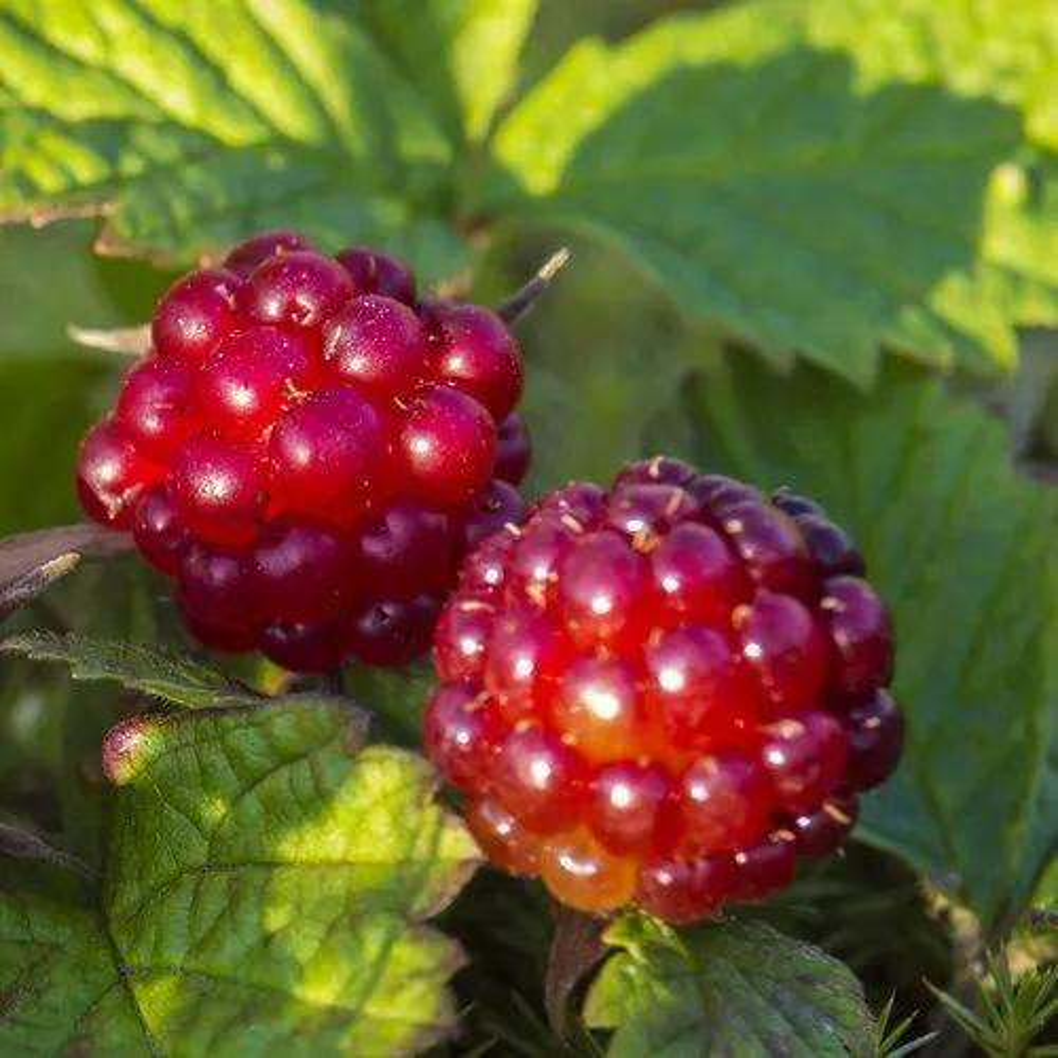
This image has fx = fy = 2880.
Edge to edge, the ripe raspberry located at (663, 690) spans 1.4 cm.
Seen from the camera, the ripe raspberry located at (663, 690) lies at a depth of 8.3 cm.
